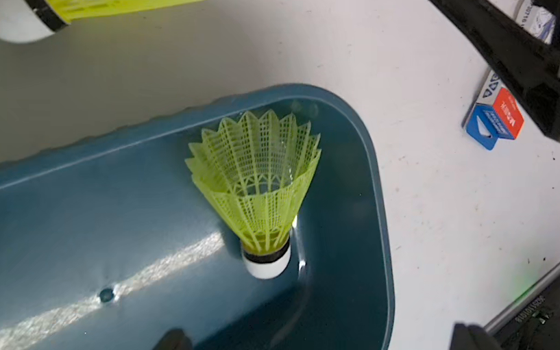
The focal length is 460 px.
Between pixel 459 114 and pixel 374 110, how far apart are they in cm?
8.9

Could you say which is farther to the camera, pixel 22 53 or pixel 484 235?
pixel 484 235

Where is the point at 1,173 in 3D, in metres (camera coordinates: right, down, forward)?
(-0.082, -0.002, 0.149)

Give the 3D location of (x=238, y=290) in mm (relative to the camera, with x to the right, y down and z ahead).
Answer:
(-21, 57, 277)

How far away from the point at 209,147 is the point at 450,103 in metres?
0.199

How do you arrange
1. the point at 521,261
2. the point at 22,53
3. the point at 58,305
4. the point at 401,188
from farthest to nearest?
the point at 521,261, the point at 401,188, the point at 58,305, the point at 22,53

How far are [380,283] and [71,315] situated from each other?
147 mm

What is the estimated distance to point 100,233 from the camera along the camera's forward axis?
23.1 centimetres

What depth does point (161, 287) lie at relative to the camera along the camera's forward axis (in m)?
0.253

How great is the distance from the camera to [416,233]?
1.136 ft

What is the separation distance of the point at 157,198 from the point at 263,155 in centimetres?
5.6

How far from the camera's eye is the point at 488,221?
39.1 cm

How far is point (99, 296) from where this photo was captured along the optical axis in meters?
0.239

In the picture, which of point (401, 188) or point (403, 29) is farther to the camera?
point (401, 188)

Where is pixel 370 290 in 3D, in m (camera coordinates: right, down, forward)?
(0.050, 0.055, 0.256)

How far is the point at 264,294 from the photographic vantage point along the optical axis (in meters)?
0.286

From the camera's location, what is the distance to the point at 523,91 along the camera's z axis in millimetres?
143

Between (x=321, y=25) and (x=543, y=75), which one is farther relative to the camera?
(x=321, y=25)

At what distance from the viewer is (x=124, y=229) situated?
23.7 centimetres

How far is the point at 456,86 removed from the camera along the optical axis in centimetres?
33.6

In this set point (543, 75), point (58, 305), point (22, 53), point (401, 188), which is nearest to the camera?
point (543, 75)

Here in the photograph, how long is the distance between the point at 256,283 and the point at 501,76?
182 millimetres

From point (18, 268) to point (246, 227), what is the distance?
0.096 m
